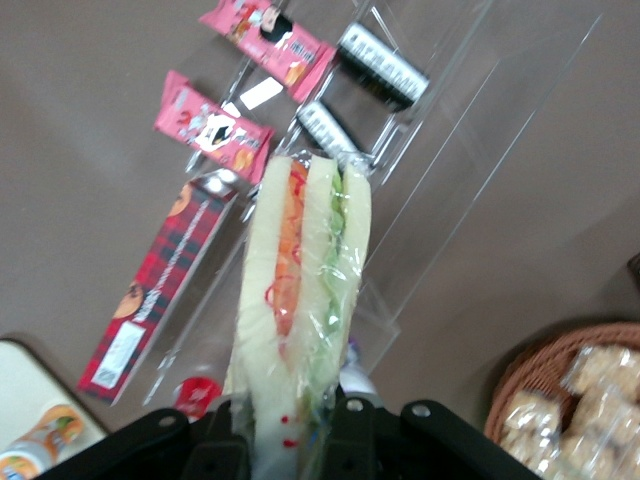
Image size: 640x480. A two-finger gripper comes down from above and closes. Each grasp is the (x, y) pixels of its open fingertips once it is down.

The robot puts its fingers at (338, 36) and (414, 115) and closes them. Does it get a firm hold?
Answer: Yes

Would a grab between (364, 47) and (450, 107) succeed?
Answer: No

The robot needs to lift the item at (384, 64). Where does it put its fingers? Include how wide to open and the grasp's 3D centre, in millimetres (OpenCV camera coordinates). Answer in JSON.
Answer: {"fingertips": [[360, 101], [396, 48]], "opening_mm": 51, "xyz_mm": [45, -137, 319]}

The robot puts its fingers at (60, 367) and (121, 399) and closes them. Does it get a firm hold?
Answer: No

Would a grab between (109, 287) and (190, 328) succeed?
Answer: Yes

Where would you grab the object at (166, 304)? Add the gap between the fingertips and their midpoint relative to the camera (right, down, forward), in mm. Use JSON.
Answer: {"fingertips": [[132, 273], [189, 304]], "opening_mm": 64, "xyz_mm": [-164, 48, 386]}

